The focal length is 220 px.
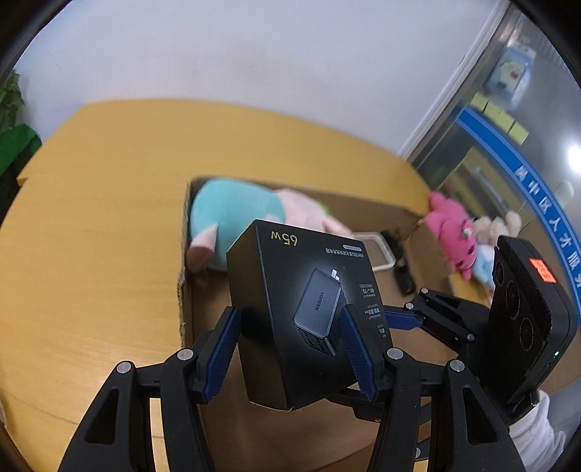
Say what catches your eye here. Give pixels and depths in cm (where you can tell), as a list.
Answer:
- black charger box (301, 309): 11.1 cm
- yellow table (91, 236)
- open cardboard carton (183, 254): 17.6 cm

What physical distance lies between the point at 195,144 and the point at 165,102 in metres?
0.284

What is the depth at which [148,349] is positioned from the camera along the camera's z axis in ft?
0.606

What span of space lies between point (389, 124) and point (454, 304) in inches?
34.91

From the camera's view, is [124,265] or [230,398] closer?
[230,398]

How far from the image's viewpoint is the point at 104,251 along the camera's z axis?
0.215 meters

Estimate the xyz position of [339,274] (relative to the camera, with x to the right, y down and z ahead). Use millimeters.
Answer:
(30, 14, 137)

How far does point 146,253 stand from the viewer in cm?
24.2

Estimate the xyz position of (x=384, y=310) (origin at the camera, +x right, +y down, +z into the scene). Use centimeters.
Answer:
(6.8, 4.3, 15.0)

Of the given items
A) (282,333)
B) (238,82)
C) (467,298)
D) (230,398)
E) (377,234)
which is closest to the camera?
(282,333)

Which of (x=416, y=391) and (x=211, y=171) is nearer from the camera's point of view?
(x=416, y=391)

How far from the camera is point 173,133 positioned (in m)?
0.398

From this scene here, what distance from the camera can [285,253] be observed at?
0.395ft

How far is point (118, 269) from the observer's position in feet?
0.700

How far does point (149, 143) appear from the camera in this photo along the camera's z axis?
0.356 m

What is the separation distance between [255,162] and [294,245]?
36.5 cm

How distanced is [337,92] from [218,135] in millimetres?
469

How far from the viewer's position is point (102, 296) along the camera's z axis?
7.41 inches
